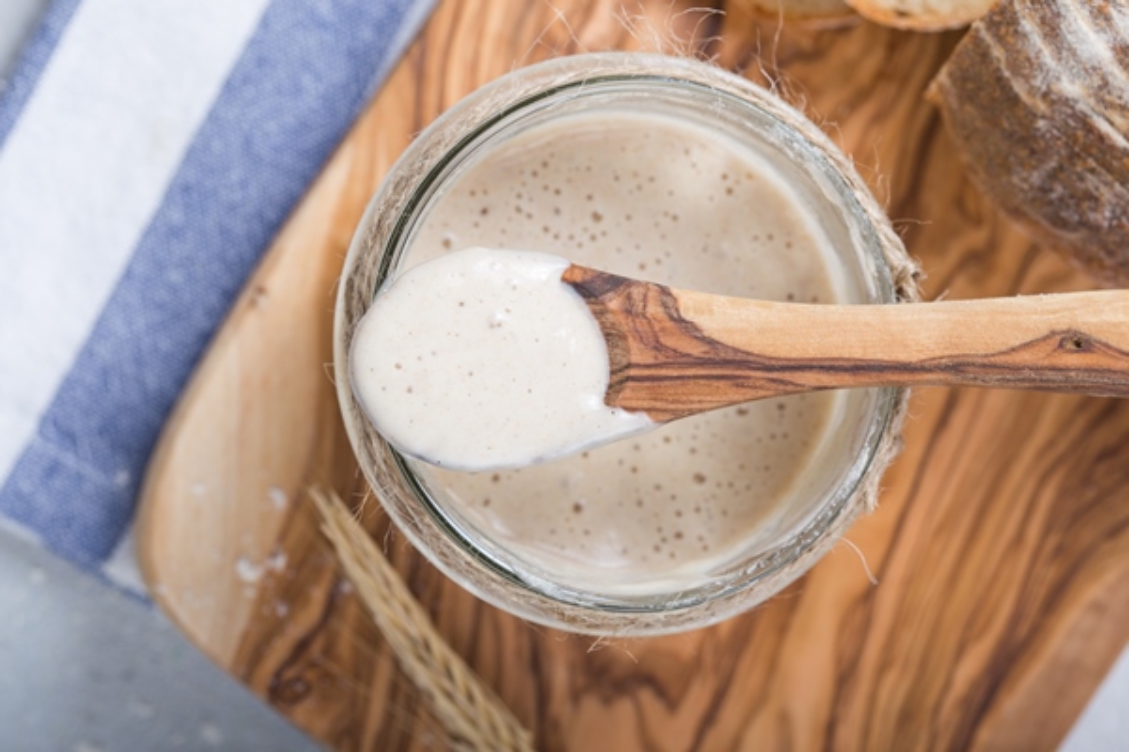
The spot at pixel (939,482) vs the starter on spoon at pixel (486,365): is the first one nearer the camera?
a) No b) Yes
a) No
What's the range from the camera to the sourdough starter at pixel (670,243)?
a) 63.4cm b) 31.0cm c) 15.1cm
b) 31.0cm
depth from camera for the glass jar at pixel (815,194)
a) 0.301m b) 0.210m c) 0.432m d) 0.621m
a) 0.301m
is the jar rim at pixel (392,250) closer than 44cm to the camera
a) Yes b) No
a) Yes
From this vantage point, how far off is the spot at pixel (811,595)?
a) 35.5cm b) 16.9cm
a) 35.5cm
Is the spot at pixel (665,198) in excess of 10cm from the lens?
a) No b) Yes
b) Yes
